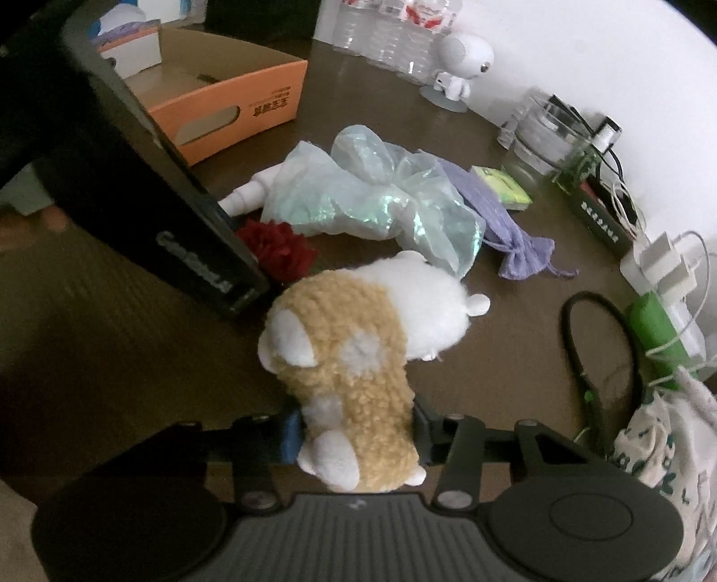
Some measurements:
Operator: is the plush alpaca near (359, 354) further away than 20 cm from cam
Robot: no
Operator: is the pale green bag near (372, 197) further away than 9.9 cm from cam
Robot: yes
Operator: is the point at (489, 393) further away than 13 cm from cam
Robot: yes
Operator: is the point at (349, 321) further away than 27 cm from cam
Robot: no
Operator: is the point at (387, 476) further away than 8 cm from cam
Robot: yes
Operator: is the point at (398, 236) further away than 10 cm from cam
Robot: yes
